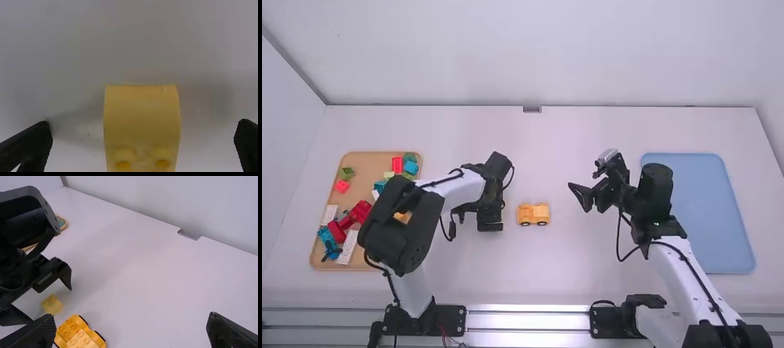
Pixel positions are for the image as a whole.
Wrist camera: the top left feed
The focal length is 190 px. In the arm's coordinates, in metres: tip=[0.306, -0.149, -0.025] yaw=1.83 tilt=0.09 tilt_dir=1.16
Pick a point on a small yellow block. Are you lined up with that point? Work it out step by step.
Small yellow block: at (141, 112)
Spot straight below the gripper: (143, 131)
Offset right in the image: about -0.001 m
Offset up in the image: about 0.020 m
Image right, in the arm's axes = (cos(yaw), sin(yaw)) = (cos(1.83), sin(1.83)) = (-0.256, 0.967)
Image up, in the arm's axes = (-sin(yaw), cos(yaw)) = (-0.967, -0.256)
Move = offset right * image right + offset up * image up = -0.001 * (-0.256, 0.967) + 0.020 * (-0.967, -0.256) = (-0.019, -0.006) m
Target = tip + move = (0.306, -0.149) + (-0.019, -0.006) = (0.287, -0.155) m
Length of the move = sqrt((-0.019)^2 + (-0.006)^2) = 0.01992 m
Lined up (within 0.02 m)? 0.01992 < 0.02, so yes
